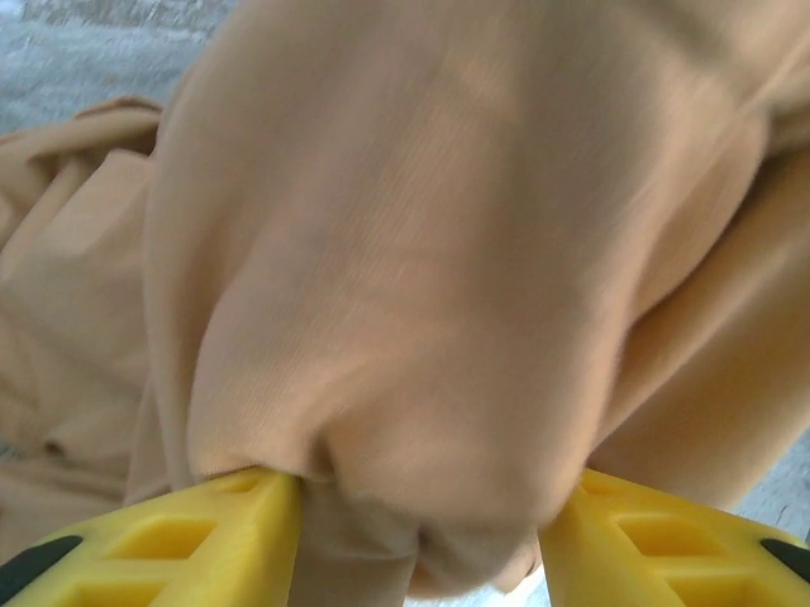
- hand-cam up/down offset from the gripper's centerline to the shirt near (429, 252): Up by 49mm.
- depth of the shirt near (429, 252): 67mm.
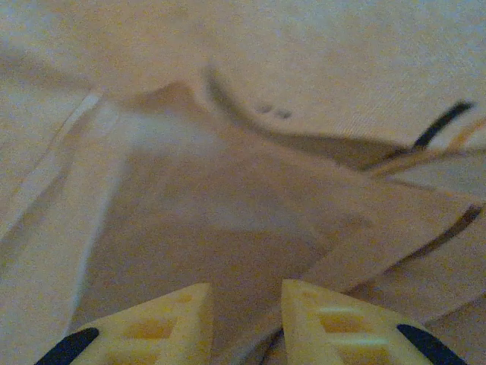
- depth of the t-shirt near (243, 191): 196mm.
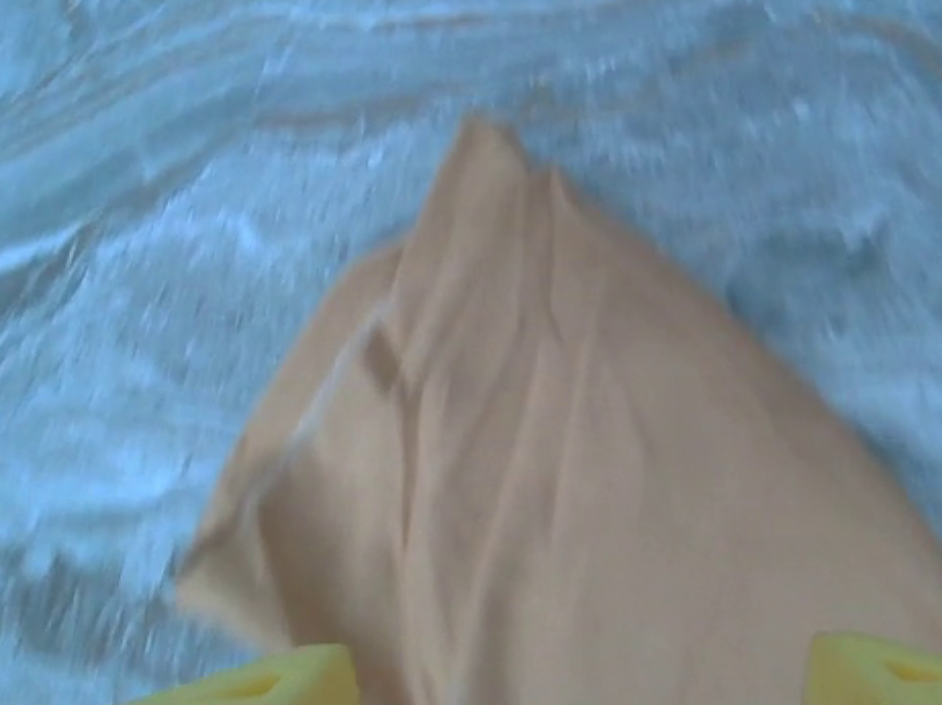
- depth of the sleeve near (589, 499): 165mm.
